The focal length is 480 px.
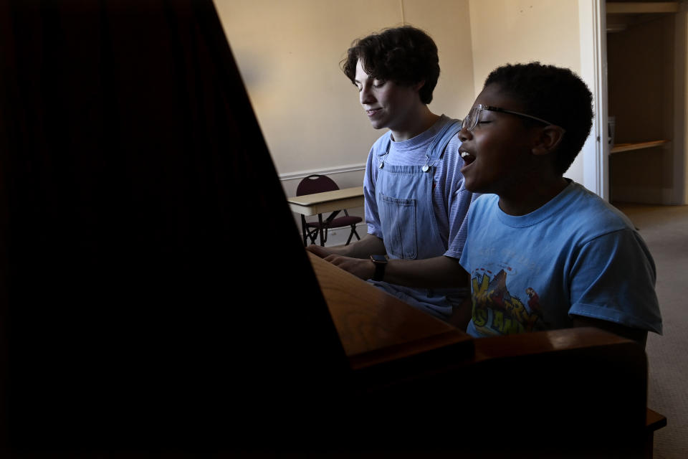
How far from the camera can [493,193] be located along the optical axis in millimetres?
1248

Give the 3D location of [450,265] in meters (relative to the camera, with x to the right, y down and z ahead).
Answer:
(0.30, 0.10, 1.37)

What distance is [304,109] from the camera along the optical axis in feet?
19.7

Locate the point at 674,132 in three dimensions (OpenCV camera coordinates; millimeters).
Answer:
(4442, -1304, 6434)

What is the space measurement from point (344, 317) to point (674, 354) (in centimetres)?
272

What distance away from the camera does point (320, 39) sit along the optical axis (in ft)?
19.7

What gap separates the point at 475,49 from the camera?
6719 mm

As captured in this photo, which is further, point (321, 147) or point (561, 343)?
point (321, 147)

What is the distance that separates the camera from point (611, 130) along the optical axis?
5938 millimetres

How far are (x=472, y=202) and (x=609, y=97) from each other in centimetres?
731

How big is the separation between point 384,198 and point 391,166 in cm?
12

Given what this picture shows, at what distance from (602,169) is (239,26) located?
4272 millimetres

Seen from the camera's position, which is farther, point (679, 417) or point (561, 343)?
point (679, 417)

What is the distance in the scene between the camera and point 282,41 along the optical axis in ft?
19.1

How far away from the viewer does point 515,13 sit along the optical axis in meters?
5.80

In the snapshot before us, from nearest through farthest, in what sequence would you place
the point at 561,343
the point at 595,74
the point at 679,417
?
the point at 561,343 < the point at 679,417 < the point at 595,74

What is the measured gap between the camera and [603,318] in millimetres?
880

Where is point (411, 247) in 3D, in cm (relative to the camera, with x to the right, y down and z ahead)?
(24, 6, 168)

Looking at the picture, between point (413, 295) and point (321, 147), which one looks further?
point (321, 147)

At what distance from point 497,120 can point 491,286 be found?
382mm

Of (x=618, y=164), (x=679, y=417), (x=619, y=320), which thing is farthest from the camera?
(x=618, y=164)

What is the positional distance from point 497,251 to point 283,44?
534 cm

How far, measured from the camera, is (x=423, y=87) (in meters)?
1.74
